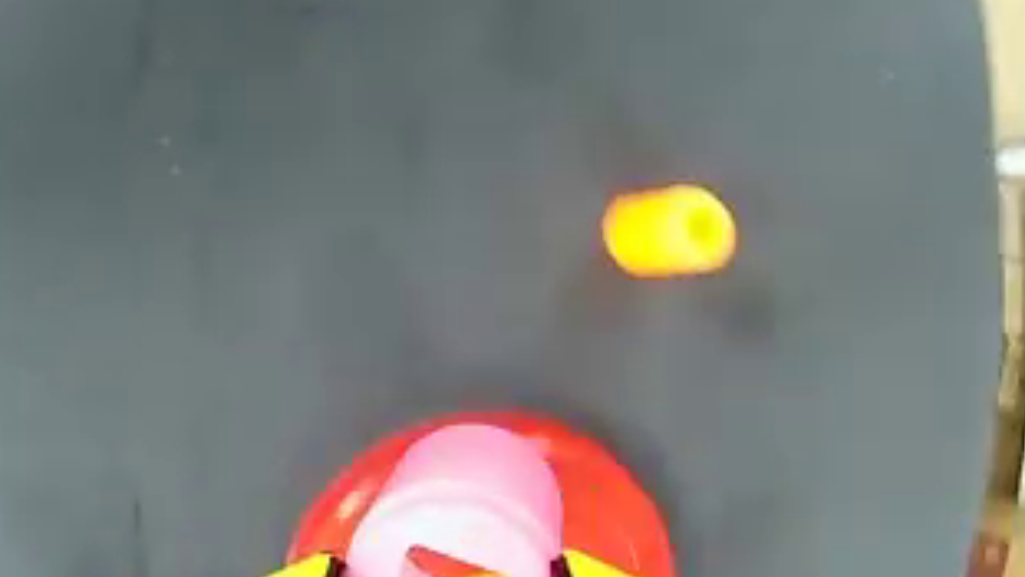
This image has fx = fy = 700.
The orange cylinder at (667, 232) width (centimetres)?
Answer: 3.4
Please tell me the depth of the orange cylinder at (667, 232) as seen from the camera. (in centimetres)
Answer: 25.1
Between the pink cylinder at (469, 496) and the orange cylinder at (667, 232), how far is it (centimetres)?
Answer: 15.8
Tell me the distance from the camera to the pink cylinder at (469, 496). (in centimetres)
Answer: 12.6
